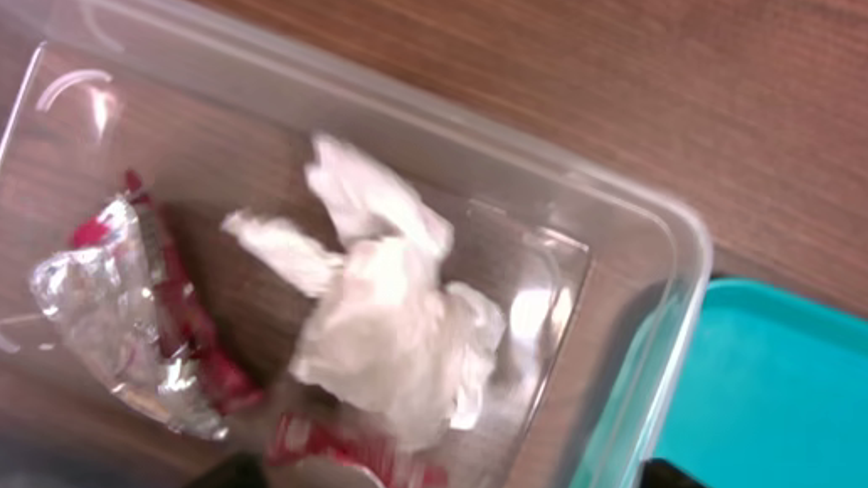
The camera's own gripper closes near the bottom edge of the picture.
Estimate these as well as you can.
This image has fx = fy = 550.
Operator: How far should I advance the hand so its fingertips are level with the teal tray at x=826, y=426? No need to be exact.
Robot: 14cm.
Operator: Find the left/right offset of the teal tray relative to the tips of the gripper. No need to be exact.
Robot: 18cm right.
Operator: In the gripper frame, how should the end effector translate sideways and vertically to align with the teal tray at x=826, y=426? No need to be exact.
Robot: 18cm right, 11cm down.
